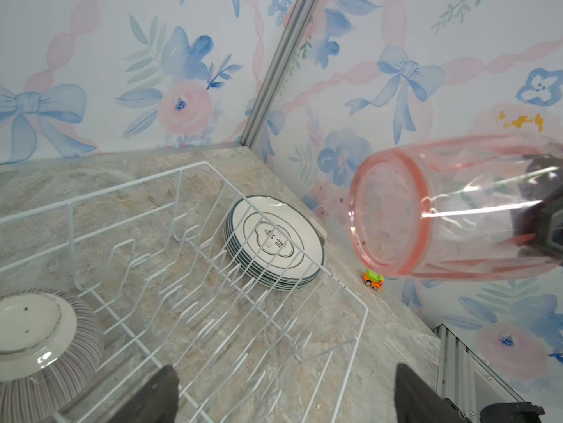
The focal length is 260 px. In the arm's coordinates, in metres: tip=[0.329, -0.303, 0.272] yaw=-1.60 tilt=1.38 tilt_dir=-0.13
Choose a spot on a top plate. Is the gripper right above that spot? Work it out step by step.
Top plate: pixel (266, 240)
Where the gripper would land: below the picture
Error right in the picture ~ 0.070 m
Error up in the picture ~ 0.305 m
Picture right, in the arm's axes = (cos(yaw), sin(yaw)) = (cos(-1.60), sin(-1.60)) = (-0.029, -1.000)
Picture up, in the arm's axes = (-sin(yaw), cos(yaw)) = (1.000, -0.029)
Move = error right * picture right + error up * picture up = 0.070 * (-0.029, -1.000) + 0.305 * (1.000, -0.029) = (0.303, -0.079) m
Target = tip + move = (0.329, -0.303) + (0.303, -0.079) = (0.632, -0.382) m
Length of the move = sqrt(0.303**2 + (-0.079)**2) = 0.313 m
Lined up (within 0.02 m)? 0.313 >= 0.02, so no
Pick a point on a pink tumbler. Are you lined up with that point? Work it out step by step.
Pink tumbler: pixel (443, 199)
Where the gripper would land: below the picture
Error right in the picture ~ 0.046 m
Error up in the picture ~ 0.053 m
Picture right, in the arm's axes = (cos(yaw), sin(yaw)) = (cos(-1.60), sin(-1.60)) = (-0.029, -1.000)
Picture up, in the arm's axes = (-sin(yaw), cos(yaw)) = (1.000, -0.029)
Move = error right * picture right + error up * picture up = 0.046 * (-0.029, -1.000) + 0.053 * (1.000, -0.029) = (0.052, -0.048) m
Target = tip + move = (0.329, -0.303) + (0.052, -0.048) = (0.381, -0.351) m
Length of the move = sqrt(0.052**2 + (-0.048)**2) = 0.071 m
Lined up (within 0.02 m)? 0.071 >= 0.02, so no
